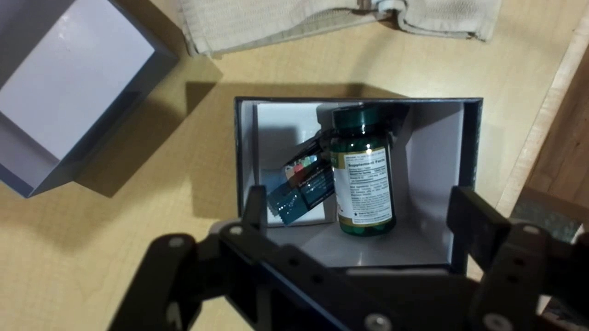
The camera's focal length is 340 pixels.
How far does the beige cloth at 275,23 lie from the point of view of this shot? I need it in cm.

Approximately 28.9cm.

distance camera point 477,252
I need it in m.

About 0.136m from the camera.

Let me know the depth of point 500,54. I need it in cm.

I'd say 31.5cm.

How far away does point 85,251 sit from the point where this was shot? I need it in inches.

Looks like 13.3in.

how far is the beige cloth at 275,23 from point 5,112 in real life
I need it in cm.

25.5cm

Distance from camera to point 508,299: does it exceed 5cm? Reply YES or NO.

YES

